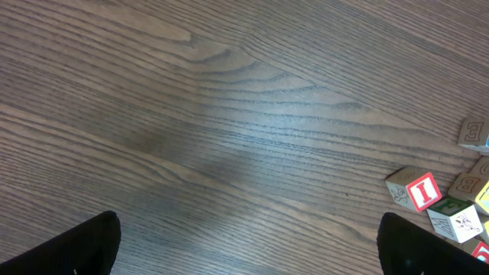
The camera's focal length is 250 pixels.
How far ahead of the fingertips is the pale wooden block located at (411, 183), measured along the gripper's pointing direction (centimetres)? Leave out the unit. 12.2
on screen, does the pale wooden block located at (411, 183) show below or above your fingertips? above
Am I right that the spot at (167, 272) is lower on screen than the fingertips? yes
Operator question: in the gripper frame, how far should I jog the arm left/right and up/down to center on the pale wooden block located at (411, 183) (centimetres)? right: 16.0 / down: 7.0
